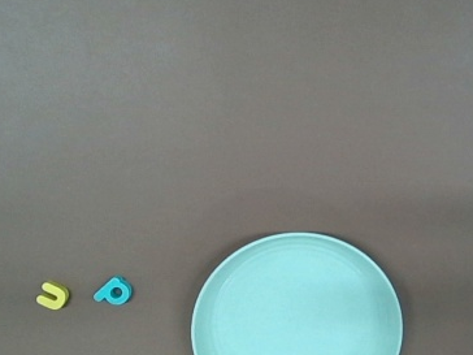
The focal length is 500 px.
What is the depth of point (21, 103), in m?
0.435
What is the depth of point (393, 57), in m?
0.435
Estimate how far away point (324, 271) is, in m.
0.478
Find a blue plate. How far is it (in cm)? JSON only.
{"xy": [295, 325], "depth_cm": 49.2}
